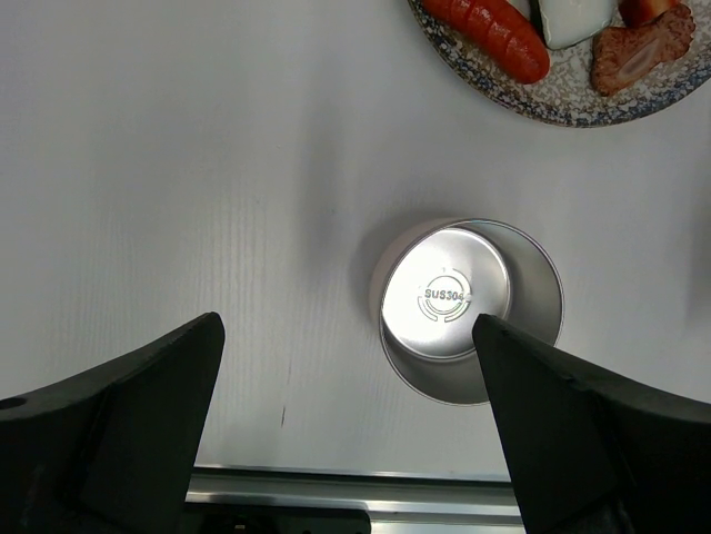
Prompt: The sausage is to the right of the end effector, true? (Y/N)
Response: Y

Prompt: how much further forward from the gripper tips to the sausage
Answer in mm. Digits only.
Response: 204

